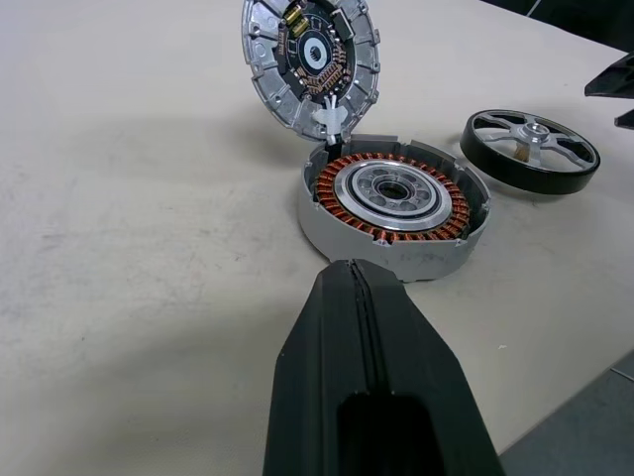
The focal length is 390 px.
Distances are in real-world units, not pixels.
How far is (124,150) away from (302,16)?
12.8cm

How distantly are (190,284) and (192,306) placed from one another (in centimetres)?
1.2

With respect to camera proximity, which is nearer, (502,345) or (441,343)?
(441,343)

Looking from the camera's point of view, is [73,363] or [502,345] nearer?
[73,363]

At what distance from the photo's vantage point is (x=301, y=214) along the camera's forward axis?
0.191 m

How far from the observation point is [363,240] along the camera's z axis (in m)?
0.166

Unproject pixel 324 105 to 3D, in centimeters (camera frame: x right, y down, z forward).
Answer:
(0.4, -7.4, 21.1)

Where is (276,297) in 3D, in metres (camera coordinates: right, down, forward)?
(-0.017, 0.024, 0.163)

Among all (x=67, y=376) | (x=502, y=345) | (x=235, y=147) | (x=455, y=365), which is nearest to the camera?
(x=455, y=365)

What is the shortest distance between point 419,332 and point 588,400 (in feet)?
0.442

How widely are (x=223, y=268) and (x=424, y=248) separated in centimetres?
8.8

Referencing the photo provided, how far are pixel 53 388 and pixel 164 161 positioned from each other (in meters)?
0.139

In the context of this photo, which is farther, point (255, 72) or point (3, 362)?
point (255, 72)

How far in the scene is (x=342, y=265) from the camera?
0.304 feet

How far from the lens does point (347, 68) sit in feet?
0.721

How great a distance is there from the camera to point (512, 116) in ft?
0.910

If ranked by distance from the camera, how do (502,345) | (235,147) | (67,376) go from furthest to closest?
(235,147) > (502,345) > (67,376)

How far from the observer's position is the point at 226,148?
0.801 feet

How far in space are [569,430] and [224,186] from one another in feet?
0.635

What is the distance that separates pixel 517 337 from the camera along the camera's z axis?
0.533 ft

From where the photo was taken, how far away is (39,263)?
0.162 metres

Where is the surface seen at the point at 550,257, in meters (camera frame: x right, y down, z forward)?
(0.124, 0.008, 0.204)

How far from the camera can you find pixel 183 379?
132mm
